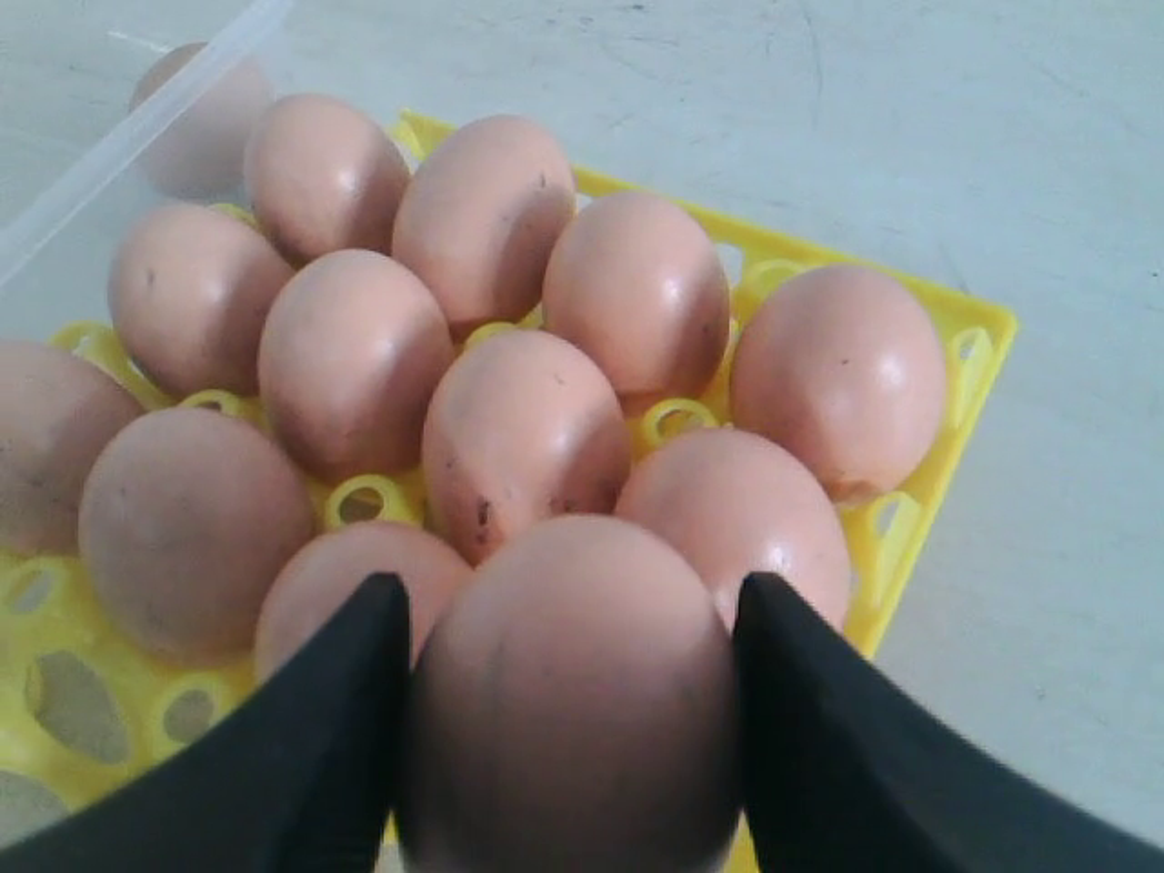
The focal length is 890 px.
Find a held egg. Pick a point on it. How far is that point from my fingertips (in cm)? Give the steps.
Where the fingertips would meet: pixel (575, 637), depth ≈ 12.0 cm
Held egg: pixel (573, 710), depth ≈ 9.1 cm
Forward = object depth - fingertip depth = 9.1 - 12.0 = -2.9 cm
Right of the fingertips ≈ 0.0 cm
Down from the fingertips ≈ 0.0 cm
Straight-line distance = √(forward² + right² + down²) = √((-2.9)² + 0.0² + 0.0²) = 2.9 cm
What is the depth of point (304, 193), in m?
0.226
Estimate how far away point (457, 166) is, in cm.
21.1
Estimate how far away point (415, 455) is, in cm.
20.1
